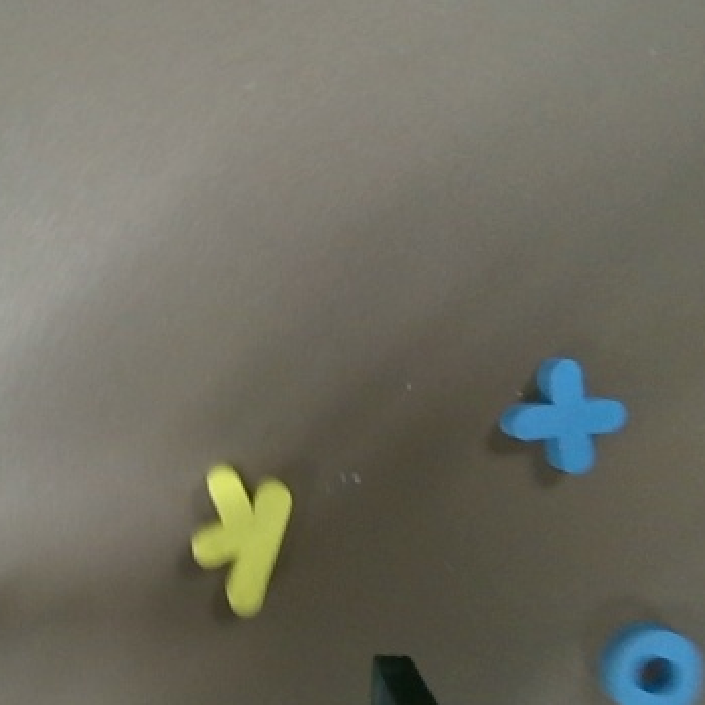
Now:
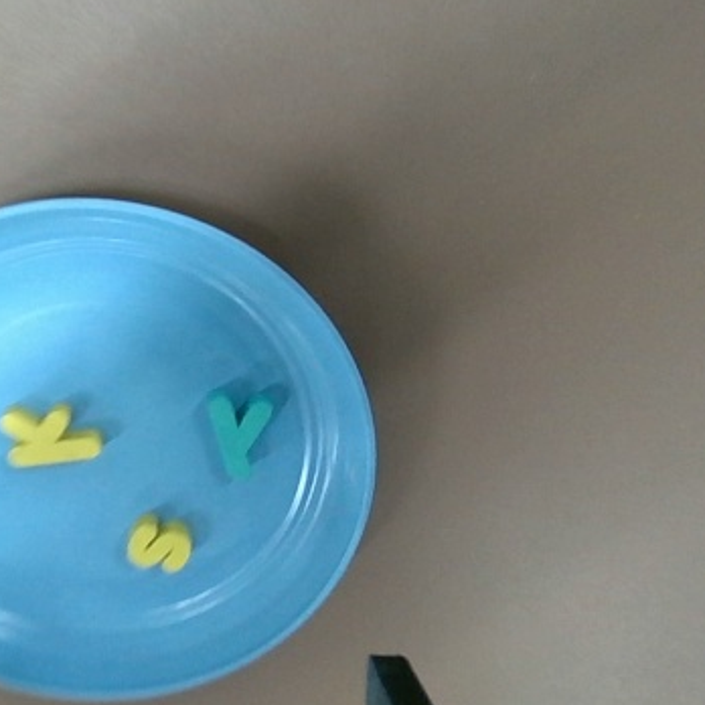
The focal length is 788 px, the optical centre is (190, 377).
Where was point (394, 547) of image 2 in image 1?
out of view
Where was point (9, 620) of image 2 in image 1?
out of view
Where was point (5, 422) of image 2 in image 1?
out of view
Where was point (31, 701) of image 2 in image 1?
out of view
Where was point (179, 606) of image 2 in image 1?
out of view
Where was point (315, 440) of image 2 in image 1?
out of view
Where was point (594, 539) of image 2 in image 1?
out of view
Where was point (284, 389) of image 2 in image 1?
out of view
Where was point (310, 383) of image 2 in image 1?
out of view
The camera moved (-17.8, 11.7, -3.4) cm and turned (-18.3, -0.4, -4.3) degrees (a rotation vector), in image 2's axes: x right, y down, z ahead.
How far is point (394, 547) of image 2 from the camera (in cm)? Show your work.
In image 1: out of view, so can't triangulate
Estimated depth ≈ 32.1 cm
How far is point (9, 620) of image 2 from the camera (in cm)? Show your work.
In image 1: out of view, so can't triangulate
Estimated depth ≈ 31.1 cm
